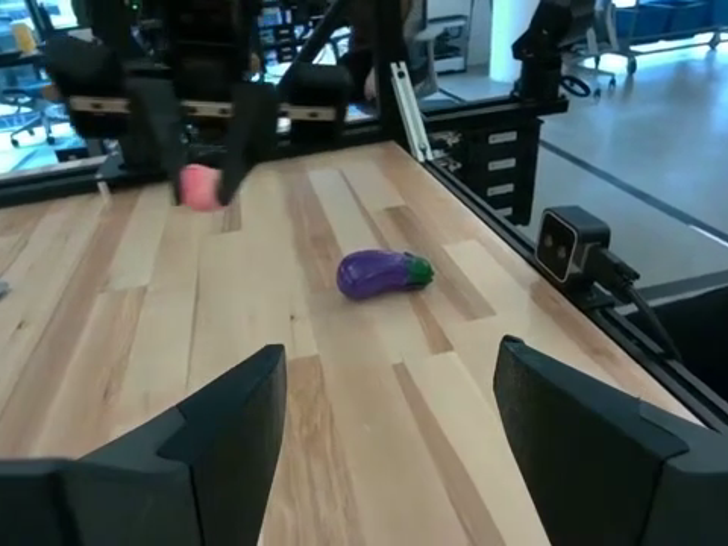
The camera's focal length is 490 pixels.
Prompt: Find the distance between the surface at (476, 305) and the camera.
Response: 38 cm

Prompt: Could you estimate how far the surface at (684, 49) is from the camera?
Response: 509 cm

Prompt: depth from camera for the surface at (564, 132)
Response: 350 cm

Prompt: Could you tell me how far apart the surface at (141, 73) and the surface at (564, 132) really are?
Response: 365 cm

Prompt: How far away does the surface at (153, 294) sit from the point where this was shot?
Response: 43 cm

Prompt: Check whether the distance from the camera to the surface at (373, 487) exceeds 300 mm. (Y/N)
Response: N

